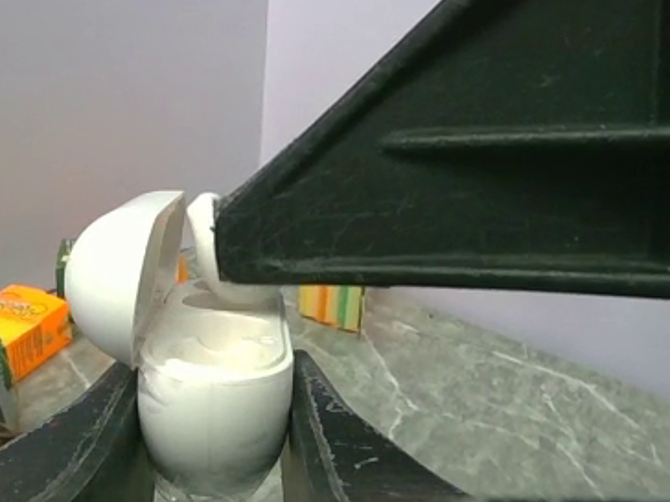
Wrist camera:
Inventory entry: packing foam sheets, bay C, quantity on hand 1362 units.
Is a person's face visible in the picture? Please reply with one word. No
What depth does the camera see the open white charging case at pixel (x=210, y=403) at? approximately 9.9 cm
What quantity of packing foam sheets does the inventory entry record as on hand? The entry records 1362 units on hand.
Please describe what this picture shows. A close view shows an open white case with a rounded lid among the black parts of a gripper, with a grey marbled surface, a few colourful items and pale walls behind it.
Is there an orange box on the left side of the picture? Yes, there is.
